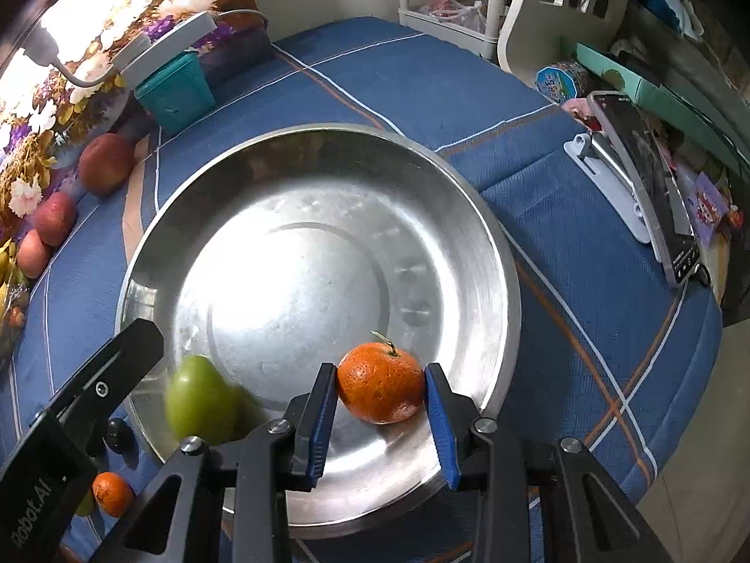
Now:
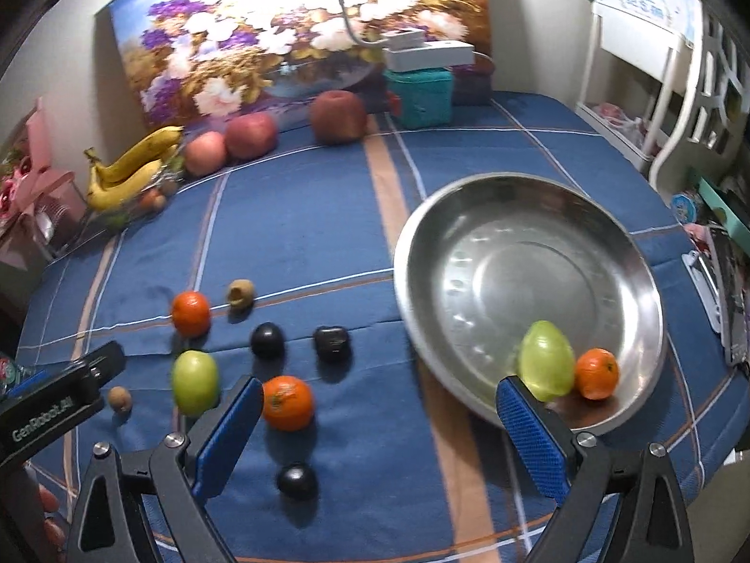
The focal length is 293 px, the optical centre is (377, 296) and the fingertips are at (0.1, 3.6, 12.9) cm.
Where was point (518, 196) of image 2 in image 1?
[257, 171]
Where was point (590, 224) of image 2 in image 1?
[364, 162]
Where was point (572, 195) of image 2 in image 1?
[322, 134]
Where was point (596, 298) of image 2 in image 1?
[386, 275]
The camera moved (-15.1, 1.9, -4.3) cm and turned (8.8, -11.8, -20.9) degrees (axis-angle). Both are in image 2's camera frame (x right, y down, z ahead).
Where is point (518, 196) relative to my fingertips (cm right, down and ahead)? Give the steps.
Same point in image 1: (257, 171)
Lens distortion: too large to triangulate
Estimated depth ≈ 24.3 cm
Right of the camera ≈ 13.3 cm
Down from the camera ≈ -9.4 cm
From the fingertips = (right, down, depth) - fingertips = (13.3, -9.4, 24.3) - (0.1, 3.6, 12.9) = (13.2, -13.0, 11.4) cm
Between the fingers? no
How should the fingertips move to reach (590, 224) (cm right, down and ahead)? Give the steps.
Same point in image 1: (364, 162)
Lens distortion: too large to triangulate
Estimated depth ≈ 22.1 cm
Right of the camera ≈ 20.4 cm
Down from the camera ≈ -6.9 cm
From the fingertips = (right, down, depth) - fingertips = (20.4, -6.9, 22.1) - (0.1, 3.6, 12.9) = (20.3, -10.5, 9.2) cm
Between the fingers? no
